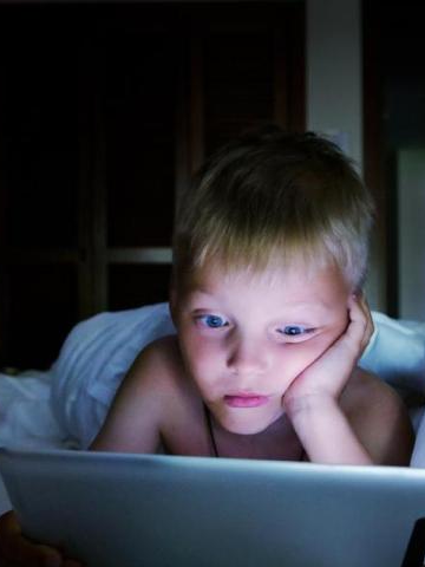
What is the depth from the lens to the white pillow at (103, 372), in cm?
116.3
